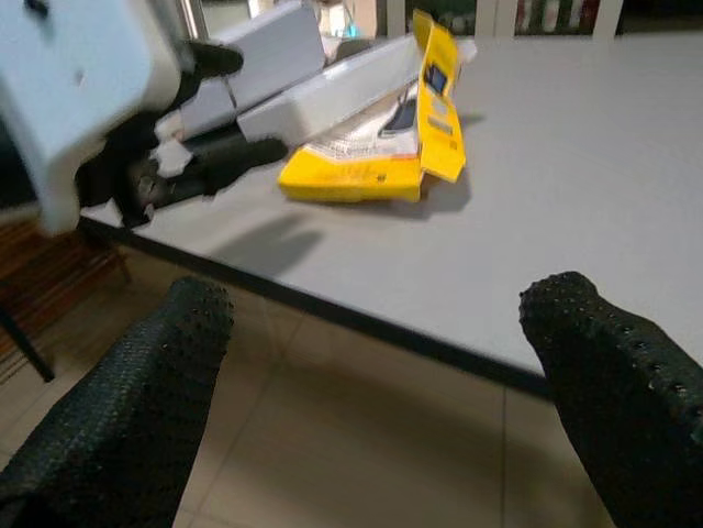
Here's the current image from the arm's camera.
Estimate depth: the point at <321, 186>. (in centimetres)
28.4 cm

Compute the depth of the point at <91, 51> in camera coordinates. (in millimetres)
112 mm

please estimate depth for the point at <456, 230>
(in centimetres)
25.2 cm

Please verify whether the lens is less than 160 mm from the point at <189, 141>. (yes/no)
No

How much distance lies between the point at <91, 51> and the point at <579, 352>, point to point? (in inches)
5.2 in

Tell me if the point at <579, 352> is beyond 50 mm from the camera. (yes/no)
Yes

